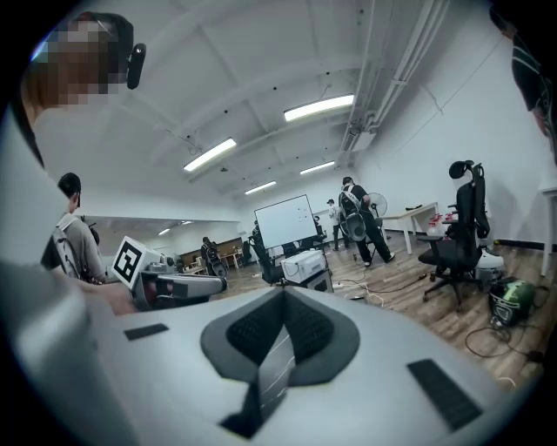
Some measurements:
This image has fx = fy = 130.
Which is more close to camera, point column 296, row 185 or point column 281, row 214?
point column 281, row 214
Can you tell how far point column 299, row 227 is from the camera?
2.78 metres
What depth does the camera see point column 310, row 232 at?
2.74 metres
Give me the direct distance from point column 310, row 232 to point column 251, row 212.
2.97 metres
Work out how far point column 299, row 227 is from point column 282, row 170.
2.93 metres
